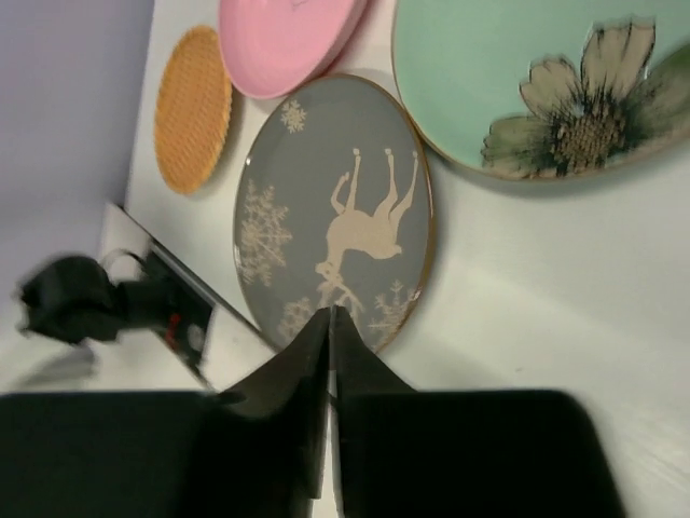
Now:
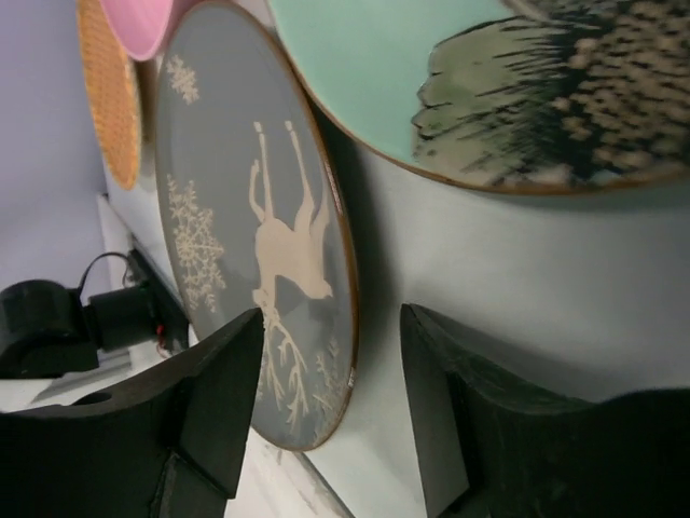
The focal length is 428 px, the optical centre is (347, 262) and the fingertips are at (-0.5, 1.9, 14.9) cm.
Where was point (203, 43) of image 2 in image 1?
[328, 97]
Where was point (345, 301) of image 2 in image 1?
[419, 252]
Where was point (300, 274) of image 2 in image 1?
[371, 245]
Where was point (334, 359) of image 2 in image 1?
[396, 294]
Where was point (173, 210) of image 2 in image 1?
[246, 207]
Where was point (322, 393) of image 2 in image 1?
[379, 320]
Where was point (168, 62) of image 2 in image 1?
[286, 103]
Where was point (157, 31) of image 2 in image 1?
[289, 83]
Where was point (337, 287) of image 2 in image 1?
[410, 246]
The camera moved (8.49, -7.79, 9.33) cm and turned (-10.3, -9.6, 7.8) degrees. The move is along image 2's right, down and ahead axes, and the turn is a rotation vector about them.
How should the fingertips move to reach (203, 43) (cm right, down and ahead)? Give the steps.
Match in image 1: (328, 97)
Lens distortion: small
With the camera's turn undone = (328, 97) rotated by (10.3, 9.6, -7.8) degrees = (371, 0)
Disparity in x = 371 - 203 = 168 px
Pixels from centre = 371 - 347 = 24 px
Depth = (focal length · move right - pixels from centre · move ahead) / disparity = (428 · 8.49 - 24 · 9.33) / 168 = (3633.72 - 223.92) / 168 = 3409.8 / 168 = 20.3 cm
Right of the camera = (x - centre x) · depth / focal length = (203 - 347) · 20.3 / 428 = -6.8 cm
Down from the camera = (y - centre y) · depth / focal length = (43 - 262) · 20.3 / 428 = -10.4 cm
Offset = (right, down, depth) - fingertips = (-6.8, -10.4, 20.3) - (-0.5, 1.9, 14.9) = (-6.3, -12.3, 5.4) cm
Between the fingers? no
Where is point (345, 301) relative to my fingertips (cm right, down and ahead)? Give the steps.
Match in image 1: (419, 252)
Lens distortion: small
With the camera's turn undone = (419, 252) rotated by (10.3, 9.6, -7.8) degrees = (491, 156)
Disparity in x = 491 - 345 = 146 px
Pixels from centre = 491 - 347 = 144 px
Depth = (focal length · move right - pixels from centre · move ahead) / disparity = (428 · 8.49 - 144 · 9.33) / 146 = (3633.72 - 1343.52) / 146 = 2290.2 / 146 = 15.7 cm
Right of the camera = (x - centre x) · depth / focal length = (345 - 347) · 15.7 / 428 = -0.1 cm
Down from the camera = (y - centre y) · depth / focal length = (301 - 262) · 15.7 / 428 = 1.4 cm
Offset = (right, down, depth) - fingertips = (-0.1, 1.4, 15.7) - (-0.5, 1.9, 14.9) = (0.4, -0.5, 0.8) cm
Between the fingers? maybe
